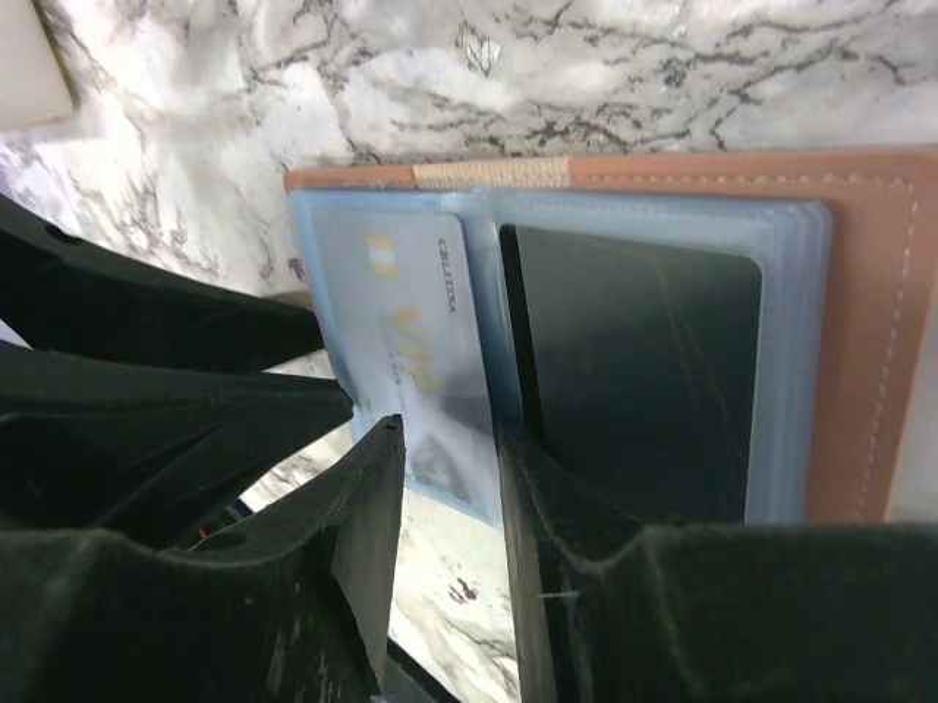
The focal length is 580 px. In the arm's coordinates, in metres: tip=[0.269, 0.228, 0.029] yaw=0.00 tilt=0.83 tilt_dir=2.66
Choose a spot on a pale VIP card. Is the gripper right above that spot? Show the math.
Pale VIP card: pixel (396, 306)
Going straight down, the gripper lands at: (465, 421)
Gap right in the picture ≈ -0.022 m
Gap up in the picture ≈ 0.027 m
Picture right, in the arm's axes = (cos(yaw), sin(yaw)) = (cos(0.00), sin(0.00)) = (1.000, 0.000)
Picture up, in the arm's axes = (-sin(yaw), cos(yaw)) = (0.000, 1.000)
Move = gap right × picture right + gap up × picture up = -0.022 × (1.000, 0.000) + 0.027 × (0.000, 1.000) = (-0.022, 0.027) m
Target = tip + move = (0.269, 0.228) + (-0.022, 0.027) = (0.247, 0.255) m
Distance to move = √((-0.022)² + 0.027²) = 0.035 m
Lined up (within 0.02 m)? 0.035 ≥ 0.02, so no
